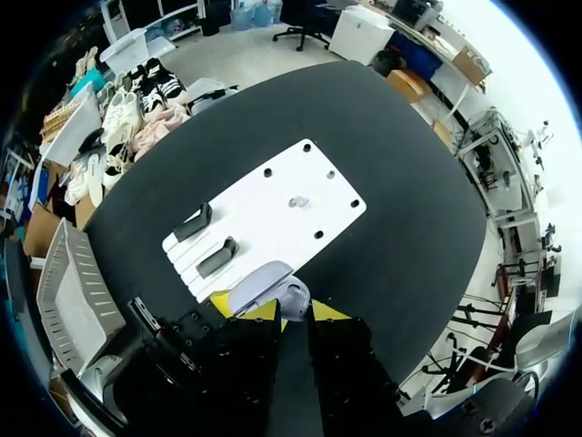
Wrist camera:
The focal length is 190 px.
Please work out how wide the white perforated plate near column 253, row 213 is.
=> About 15.6 centimetres.
